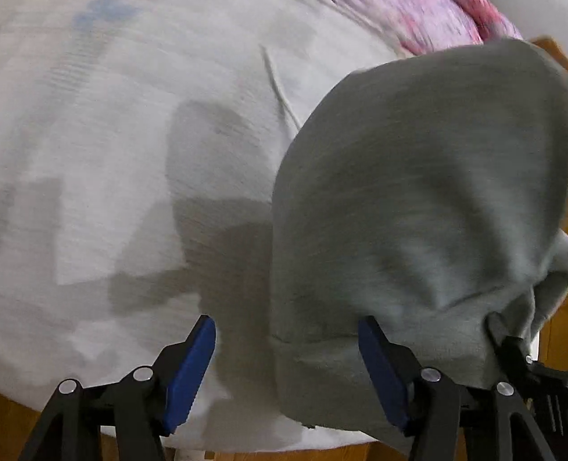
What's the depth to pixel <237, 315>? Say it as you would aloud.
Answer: twenty-two centimetres
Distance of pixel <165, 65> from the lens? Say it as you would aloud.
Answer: twenty-three centimetres
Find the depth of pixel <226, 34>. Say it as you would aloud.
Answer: twenty-eight centimetres
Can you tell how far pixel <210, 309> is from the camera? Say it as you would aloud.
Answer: twenty-one centimetres
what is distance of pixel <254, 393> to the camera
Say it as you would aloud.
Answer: twenty-one centimetres
